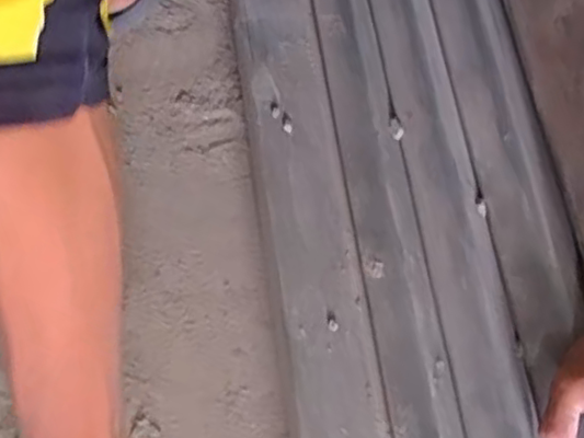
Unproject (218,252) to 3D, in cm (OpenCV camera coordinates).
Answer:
(-6.2, 2.8, 59.0)

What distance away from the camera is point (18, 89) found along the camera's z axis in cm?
28.6

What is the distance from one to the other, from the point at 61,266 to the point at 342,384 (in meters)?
0.248

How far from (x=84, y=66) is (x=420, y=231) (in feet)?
0.955

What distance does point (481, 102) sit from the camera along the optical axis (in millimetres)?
538

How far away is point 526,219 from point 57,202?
1.084 ft

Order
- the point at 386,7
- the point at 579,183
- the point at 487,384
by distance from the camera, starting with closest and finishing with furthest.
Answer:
the point at 487,384 < the point at 579,183 < the point at 386,7

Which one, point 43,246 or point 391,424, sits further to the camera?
point 391,424

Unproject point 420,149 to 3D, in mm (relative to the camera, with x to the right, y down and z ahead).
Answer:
(98, -53, 534)

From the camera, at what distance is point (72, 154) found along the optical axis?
30.9cm

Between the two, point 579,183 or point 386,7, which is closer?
point 579,183

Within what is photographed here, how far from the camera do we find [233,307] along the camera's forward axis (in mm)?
572

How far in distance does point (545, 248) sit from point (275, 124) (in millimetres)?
229

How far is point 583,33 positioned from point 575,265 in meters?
0.185

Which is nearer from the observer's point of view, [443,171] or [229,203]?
[443,171]

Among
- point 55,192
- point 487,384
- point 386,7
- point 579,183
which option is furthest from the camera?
point 386,7

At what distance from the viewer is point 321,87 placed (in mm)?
579

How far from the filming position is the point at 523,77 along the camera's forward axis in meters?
0.556

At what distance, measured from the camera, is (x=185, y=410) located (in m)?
0.549

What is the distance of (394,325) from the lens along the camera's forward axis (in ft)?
1.610

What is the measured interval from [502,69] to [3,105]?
397 mm

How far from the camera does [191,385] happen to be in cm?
55.6

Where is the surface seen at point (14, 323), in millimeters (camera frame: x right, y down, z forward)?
(-123, 47, 314)
